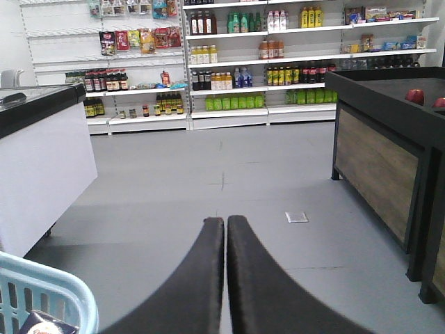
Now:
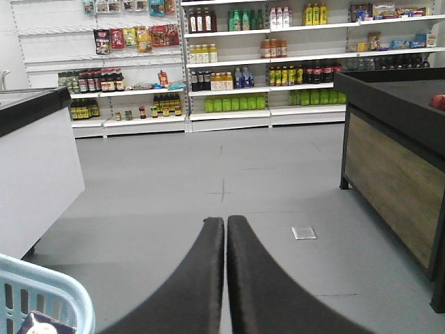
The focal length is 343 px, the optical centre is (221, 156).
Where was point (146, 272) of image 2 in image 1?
[153, 250]
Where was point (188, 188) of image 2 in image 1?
[190, 179]
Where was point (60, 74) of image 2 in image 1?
[67, 74]
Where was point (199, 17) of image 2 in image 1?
[200, 20]
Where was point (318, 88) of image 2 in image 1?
[314, 87]
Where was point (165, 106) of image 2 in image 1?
[168, 104]
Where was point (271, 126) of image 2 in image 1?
[269, 124]
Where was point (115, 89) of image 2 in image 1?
[120, 88]
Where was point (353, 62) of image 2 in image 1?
[347, 63]
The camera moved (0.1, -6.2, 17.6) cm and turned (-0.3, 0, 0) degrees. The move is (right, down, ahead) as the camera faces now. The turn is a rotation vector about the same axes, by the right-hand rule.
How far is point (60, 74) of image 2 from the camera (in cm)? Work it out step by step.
Same point in image 1: (67, 74)
Lens distortion: small
Corrected for the turn = (67, 74) rotated by (0.3, 0, 0) degrees = (67, 72)
Shift in x = 67 - 60 = 7 px, too small to triangulate
Depth: about 384.5 cm
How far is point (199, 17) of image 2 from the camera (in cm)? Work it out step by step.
Same point in image 1: (200, 20)
Lens distortion: small
Corrected for the turn = (200, 20) rotated by (0.3, 0, 0) degrees = (200, 18)
Shift in x = 200 - 199 = 1 px, too small to triangulate
Depth: about 353.4 cm
